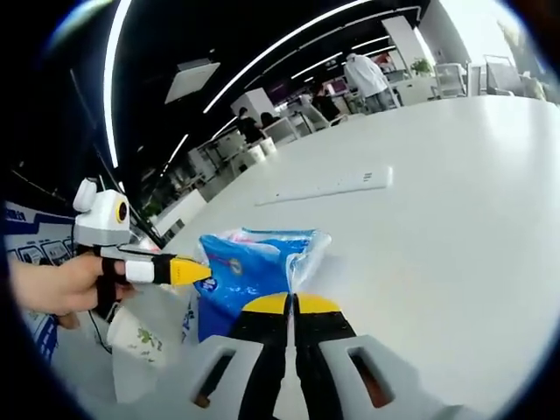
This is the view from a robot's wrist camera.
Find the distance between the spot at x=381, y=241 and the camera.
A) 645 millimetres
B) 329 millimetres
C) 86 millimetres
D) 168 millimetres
D
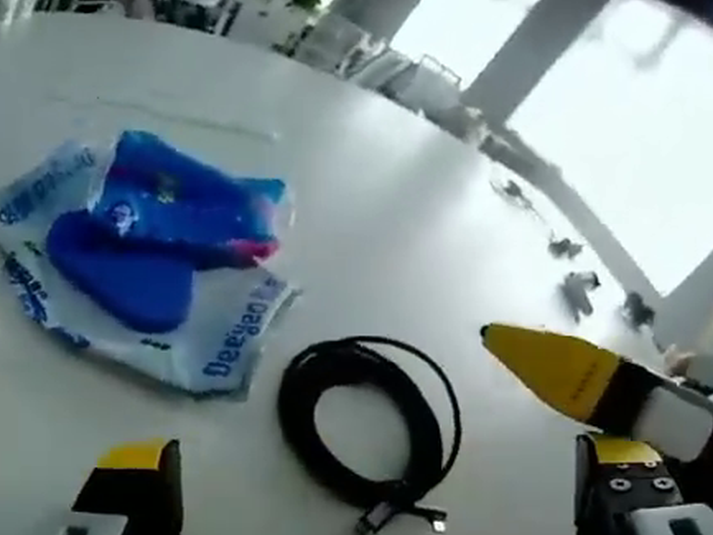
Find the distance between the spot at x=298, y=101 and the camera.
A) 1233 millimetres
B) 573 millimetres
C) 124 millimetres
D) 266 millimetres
B
